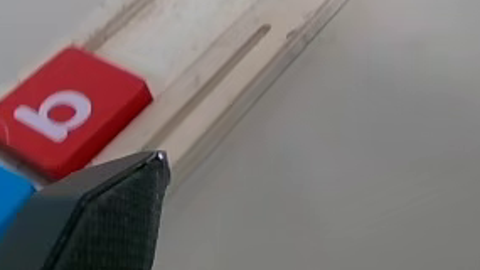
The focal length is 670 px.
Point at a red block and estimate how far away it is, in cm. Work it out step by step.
Location: (64, 113)
Edges: (17, 156), (111, 64)
Size in pixels = sqrt((111 - 17)^2 + (156 - 64)^2) = 132 px
Physical size ≈ 3.1 cm
Depth = focal length * physical size / size in pixels = 670 * 3.1 / 132 = 15.7 cm
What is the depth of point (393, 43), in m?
0.172
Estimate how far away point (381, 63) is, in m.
0.168
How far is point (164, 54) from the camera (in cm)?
17.8
